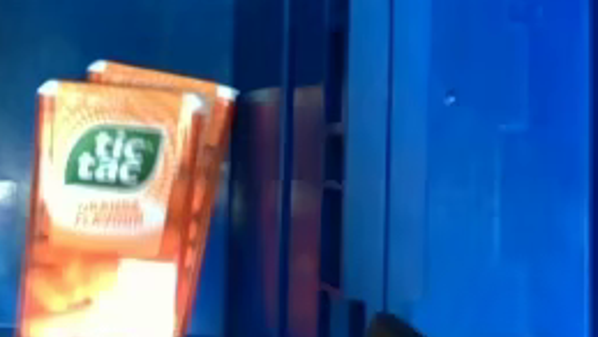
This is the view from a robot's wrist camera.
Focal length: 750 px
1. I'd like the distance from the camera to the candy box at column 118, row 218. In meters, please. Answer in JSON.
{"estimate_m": 0.150}
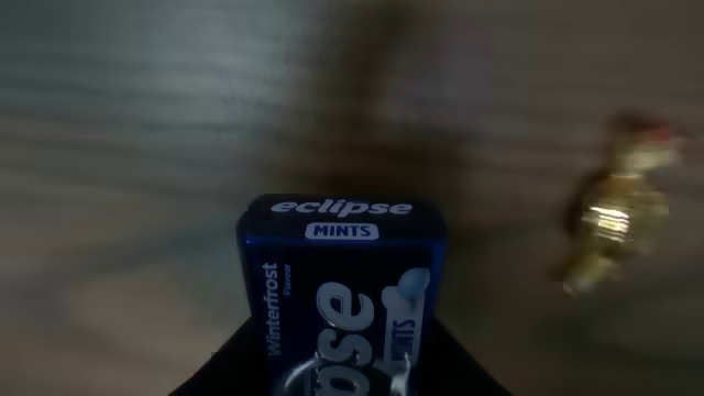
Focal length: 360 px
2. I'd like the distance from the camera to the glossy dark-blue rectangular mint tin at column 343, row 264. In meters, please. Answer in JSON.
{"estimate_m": 0.061}
